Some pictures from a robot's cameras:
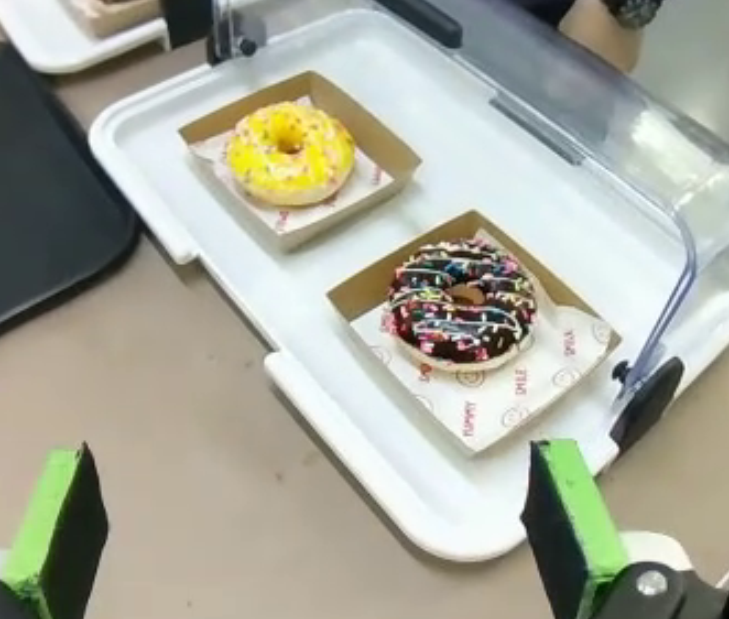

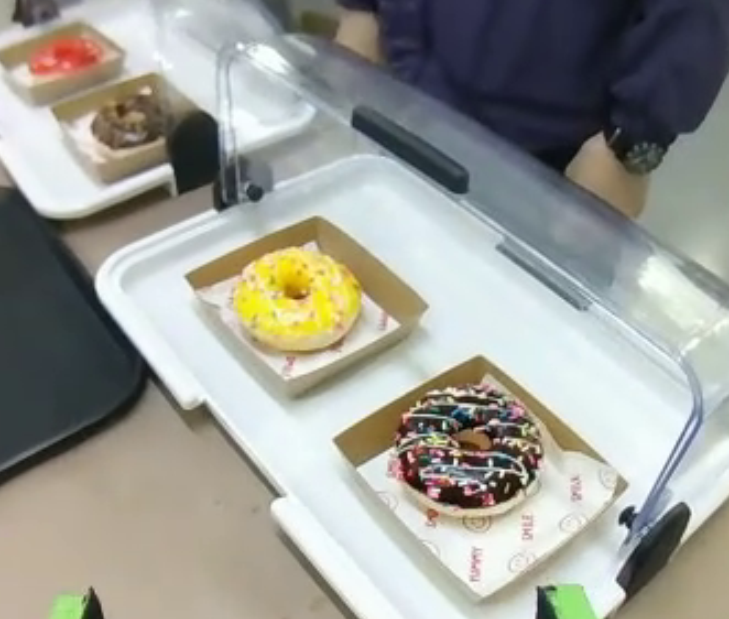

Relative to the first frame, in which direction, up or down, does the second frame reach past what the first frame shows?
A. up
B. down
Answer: A
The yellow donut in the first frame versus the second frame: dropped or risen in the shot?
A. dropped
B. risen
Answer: B
